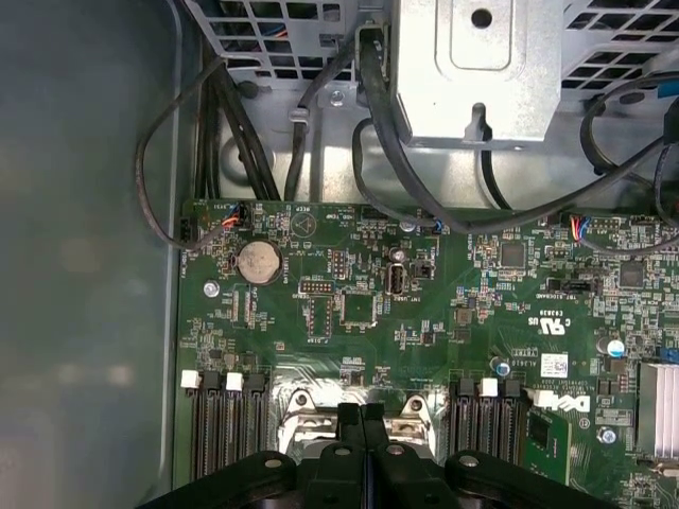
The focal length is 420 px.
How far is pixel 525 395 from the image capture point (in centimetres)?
19.2

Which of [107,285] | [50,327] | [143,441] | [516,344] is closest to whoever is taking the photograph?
[50,327]

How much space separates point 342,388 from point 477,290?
0.267 ft

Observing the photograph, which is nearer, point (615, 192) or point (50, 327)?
point (50, 327)

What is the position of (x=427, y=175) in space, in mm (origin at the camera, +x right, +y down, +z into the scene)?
(47, -44, 219)

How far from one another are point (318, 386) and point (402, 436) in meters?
0.04

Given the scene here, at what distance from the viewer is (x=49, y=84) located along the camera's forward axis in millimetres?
113

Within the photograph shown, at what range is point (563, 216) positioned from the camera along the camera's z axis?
0.630 ft

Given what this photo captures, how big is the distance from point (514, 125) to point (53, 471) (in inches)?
6.70

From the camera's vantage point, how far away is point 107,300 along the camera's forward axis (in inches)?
5.84

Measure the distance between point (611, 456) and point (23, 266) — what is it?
0.25m

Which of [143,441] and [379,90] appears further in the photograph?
[143,441]

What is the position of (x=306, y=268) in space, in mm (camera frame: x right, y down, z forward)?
(-15, 5, 205)

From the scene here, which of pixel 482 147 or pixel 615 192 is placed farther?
pixel 615 192

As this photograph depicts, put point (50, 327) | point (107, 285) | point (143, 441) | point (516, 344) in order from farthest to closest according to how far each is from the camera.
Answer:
point (516, 344) → point (143, 441) → point (107, 285) → point (50, 327)

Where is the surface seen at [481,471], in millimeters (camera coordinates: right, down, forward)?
(36, 53, 104)

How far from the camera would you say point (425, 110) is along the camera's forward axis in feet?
0.40

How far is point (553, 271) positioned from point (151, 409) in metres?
0.20

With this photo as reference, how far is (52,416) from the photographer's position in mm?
121

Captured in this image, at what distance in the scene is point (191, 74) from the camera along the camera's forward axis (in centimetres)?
20.9

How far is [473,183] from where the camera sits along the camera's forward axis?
0.22 m

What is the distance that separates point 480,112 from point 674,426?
0.18 m

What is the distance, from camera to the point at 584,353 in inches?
7.97
